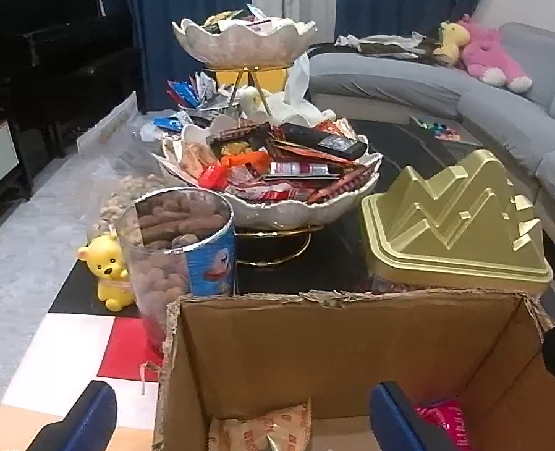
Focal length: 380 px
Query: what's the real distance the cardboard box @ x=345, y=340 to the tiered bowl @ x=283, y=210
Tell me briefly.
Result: Around 7.2in, point to point.
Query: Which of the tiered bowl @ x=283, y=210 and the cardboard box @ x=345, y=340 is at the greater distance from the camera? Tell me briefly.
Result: The tiered bowl is further away.
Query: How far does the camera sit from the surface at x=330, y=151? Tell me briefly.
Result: That's 18.9in.
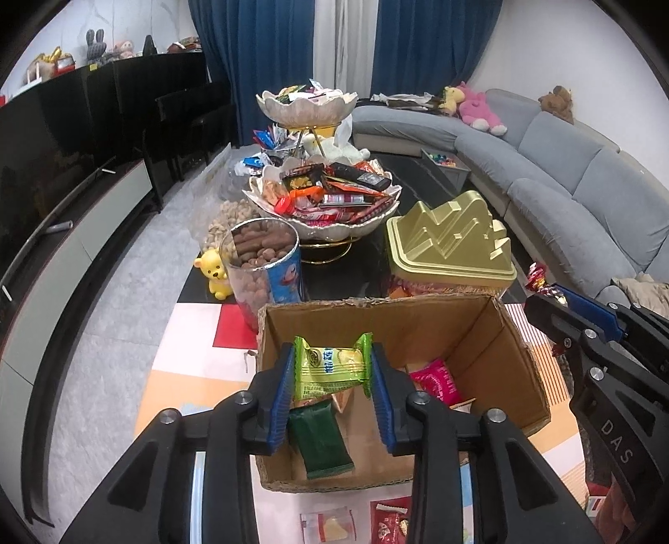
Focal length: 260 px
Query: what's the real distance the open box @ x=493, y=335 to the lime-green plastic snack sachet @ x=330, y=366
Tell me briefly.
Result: Around 8.4in, point to point.
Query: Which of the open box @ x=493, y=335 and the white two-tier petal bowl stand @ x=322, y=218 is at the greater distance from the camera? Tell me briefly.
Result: The white two-tier petal bowl stand is further away.
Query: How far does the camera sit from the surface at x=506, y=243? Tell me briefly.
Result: That's 12.3in.
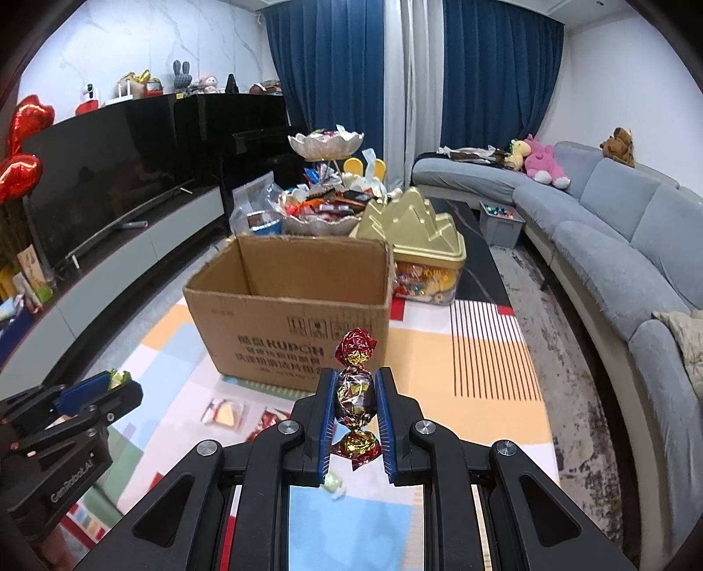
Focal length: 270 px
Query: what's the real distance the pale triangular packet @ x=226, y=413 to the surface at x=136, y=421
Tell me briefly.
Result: Around 6.5in, point to point.
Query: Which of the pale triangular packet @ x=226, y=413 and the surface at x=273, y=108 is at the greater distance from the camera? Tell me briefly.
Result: The surface at x=273, y=108 is further away.
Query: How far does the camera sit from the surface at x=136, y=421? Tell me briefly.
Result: That's 10.8in.
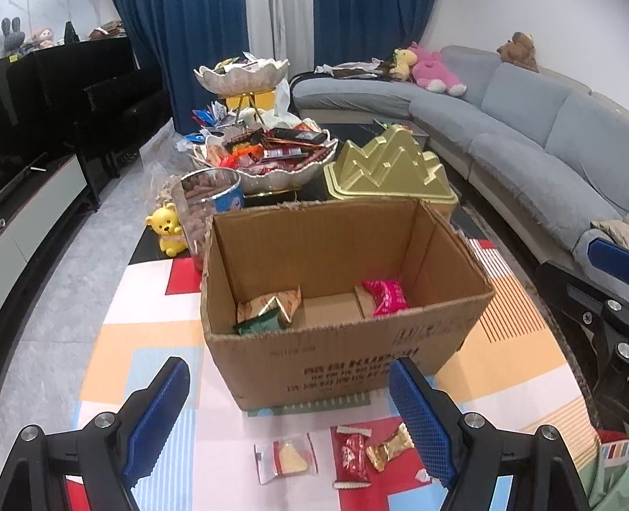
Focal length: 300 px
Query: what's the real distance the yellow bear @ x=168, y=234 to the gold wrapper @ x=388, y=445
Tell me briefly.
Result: Around 17.3in, point to point.
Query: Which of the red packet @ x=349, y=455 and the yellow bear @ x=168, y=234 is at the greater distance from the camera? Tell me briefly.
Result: The yellow bear is further away.
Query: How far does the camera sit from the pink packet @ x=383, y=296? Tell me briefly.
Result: That's 13.8in.
